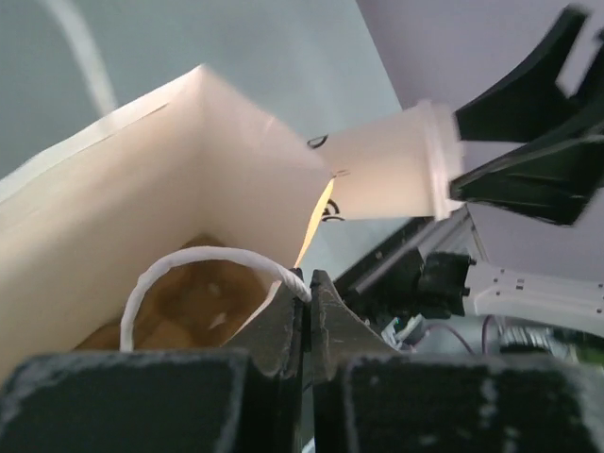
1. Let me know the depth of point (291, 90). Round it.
61cm.
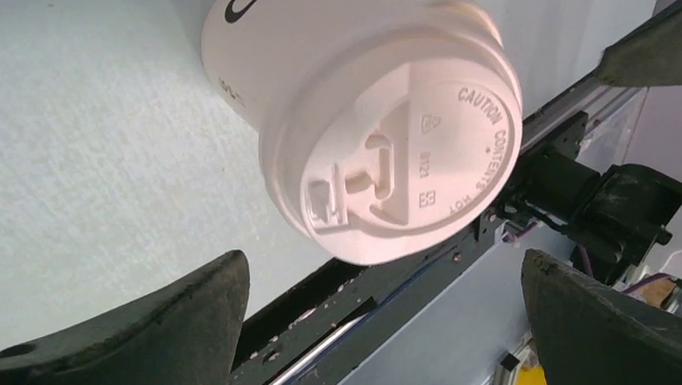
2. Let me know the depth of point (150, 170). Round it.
23cm.
